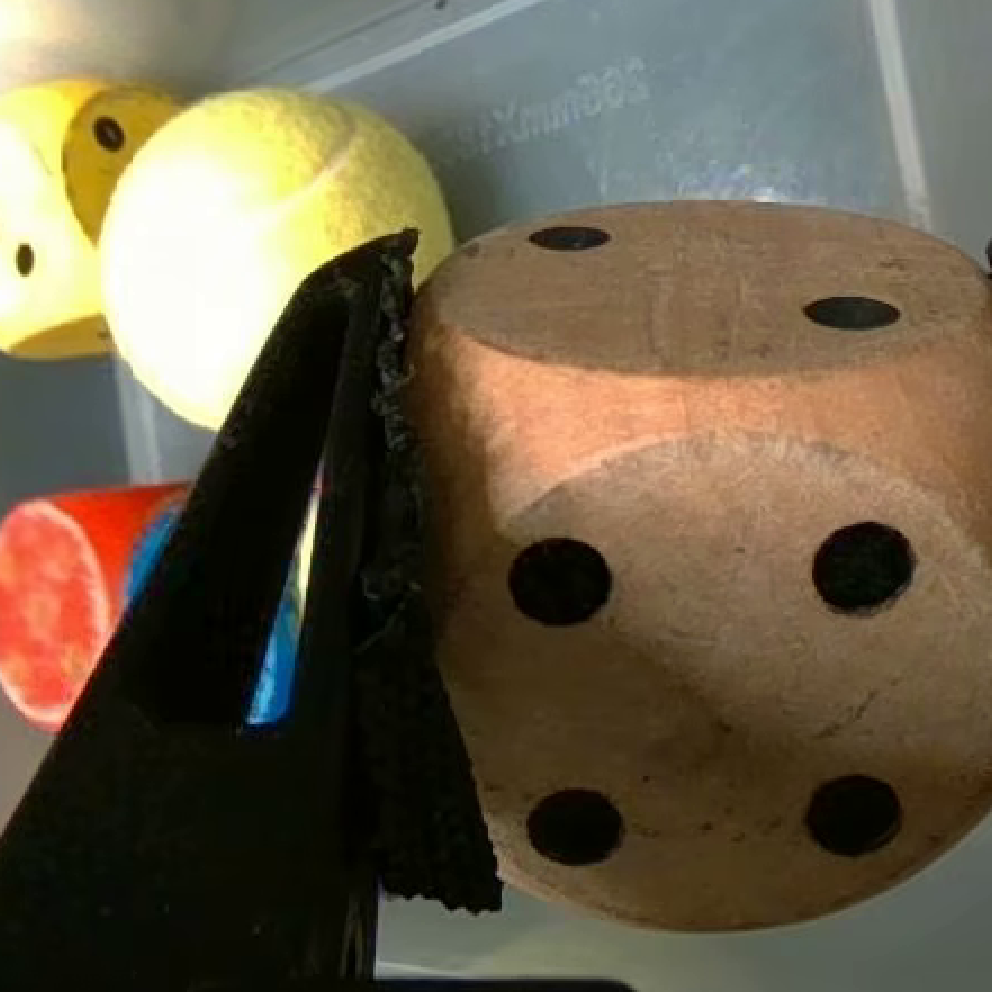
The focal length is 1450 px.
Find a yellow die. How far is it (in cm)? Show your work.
Location: (14, 235)
Edge pixels: (1, 347), (75, 81)
Span in the image = √((75 - 1)² + (347 - 81)²) = 276 px
Real span ≈ 5.7 cm
Distance from the camera = focal length · real span / span in the image = 1450 · 5.7 / 276 = 29.9 cm
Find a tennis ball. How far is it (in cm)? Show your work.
Location: (250, 235)
Edge pixels: (112, 332), (392, 128)
Span in the image = √((392 - 112)² + (332 - 128)²) = 346 px
Real span ≈ 6.1 cm
Distance from the camera = focal length · real span / span in the image = 1450 · 6.1 / 346 = 25.6 cm
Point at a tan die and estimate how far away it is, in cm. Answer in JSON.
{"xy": [723, 576], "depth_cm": 8.8}
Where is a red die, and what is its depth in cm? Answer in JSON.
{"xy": [57, 621], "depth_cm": 28.7}
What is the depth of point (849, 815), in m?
0.094
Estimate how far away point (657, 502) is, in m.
0.086
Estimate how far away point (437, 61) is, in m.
0.288
